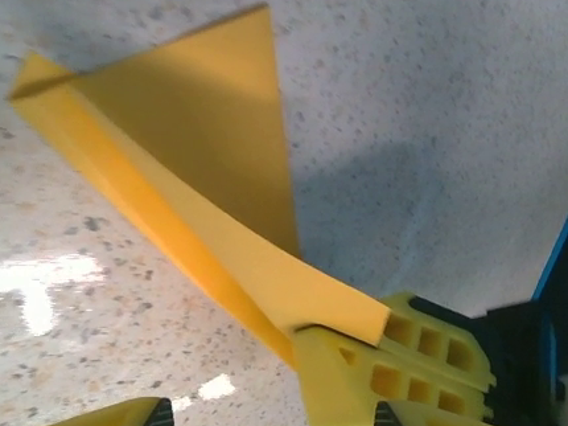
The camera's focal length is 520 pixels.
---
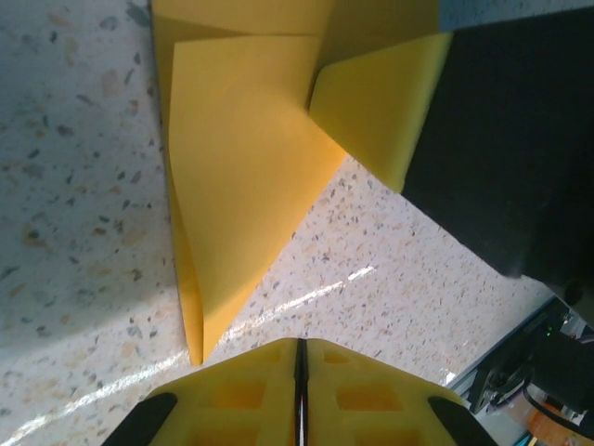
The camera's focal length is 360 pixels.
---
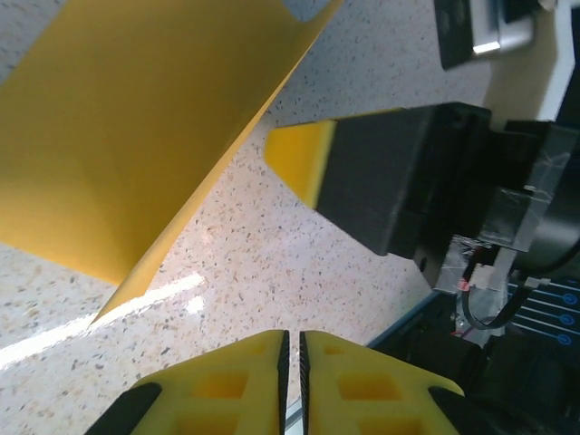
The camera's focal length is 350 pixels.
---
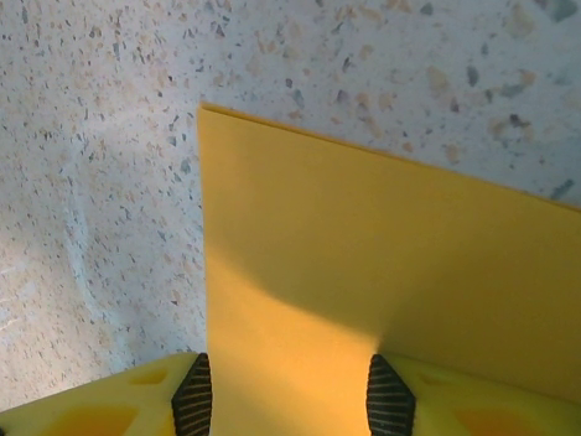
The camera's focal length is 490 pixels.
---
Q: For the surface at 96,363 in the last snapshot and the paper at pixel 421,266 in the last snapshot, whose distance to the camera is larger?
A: the surface at 96,363 in the last snapshot
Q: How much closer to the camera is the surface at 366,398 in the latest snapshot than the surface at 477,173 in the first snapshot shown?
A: 0.236 m
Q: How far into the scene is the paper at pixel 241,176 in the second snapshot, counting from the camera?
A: 0.101 m
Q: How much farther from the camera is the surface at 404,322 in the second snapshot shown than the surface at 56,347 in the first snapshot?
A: 0.055 m
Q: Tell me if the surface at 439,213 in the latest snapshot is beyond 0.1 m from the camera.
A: no
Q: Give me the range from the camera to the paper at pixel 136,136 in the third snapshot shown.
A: 0.172 m
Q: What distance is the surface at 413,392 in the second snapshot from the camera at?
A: 0.064 m
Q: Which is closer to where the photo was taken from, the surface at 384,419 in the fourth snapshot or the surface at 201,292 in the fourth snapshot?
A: the surface at 384,419 in the fourth snapshot
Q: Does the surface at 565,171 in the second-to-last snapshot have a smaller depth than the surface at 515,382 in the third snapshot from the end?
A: yes
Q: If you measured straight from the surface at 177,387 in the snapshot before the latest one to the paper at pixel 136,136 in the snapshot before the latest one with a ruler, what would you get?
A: 0.141 m
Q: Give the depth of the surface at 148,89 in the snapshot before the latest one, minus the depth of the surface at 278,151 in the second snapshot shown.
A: 0.067 m
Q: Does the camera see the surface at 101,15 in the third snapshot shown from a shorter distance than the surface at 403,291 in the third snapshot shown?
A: yes
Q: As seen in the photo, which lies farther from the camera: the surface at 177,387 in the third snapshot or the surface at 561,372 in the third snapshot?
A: the surface at 561,372 in the third snapshot
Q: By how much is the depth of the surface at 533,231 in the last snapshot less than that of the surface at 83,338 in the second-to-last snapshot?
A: 0.102 m
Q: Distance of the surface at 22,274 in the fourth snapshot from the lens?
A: 0.234 m
